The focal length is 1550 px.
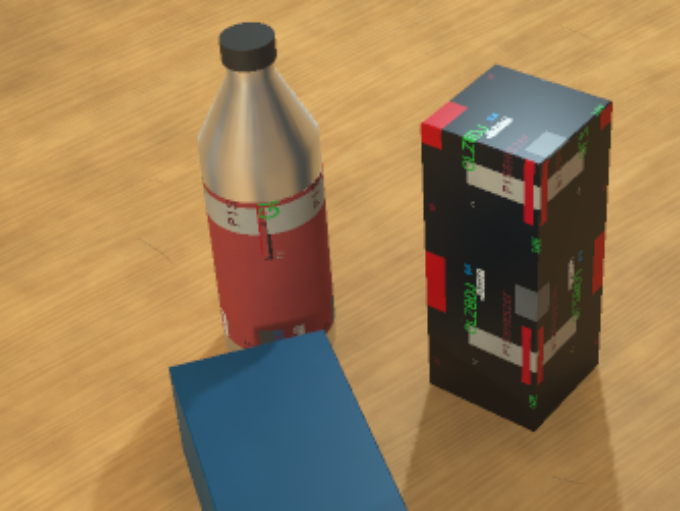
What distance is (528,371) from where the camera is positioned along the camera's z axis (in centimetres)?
84.5

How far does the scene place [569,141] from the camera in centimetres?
77.6

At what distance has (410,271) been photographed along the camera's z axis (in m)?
0.99

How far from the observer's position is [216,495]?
756mm

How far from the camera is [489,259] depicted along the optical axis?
817 millimetres

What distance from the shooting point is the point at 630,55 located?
1181 mm

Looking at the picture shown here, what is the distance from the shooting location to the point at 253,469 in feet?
2.52
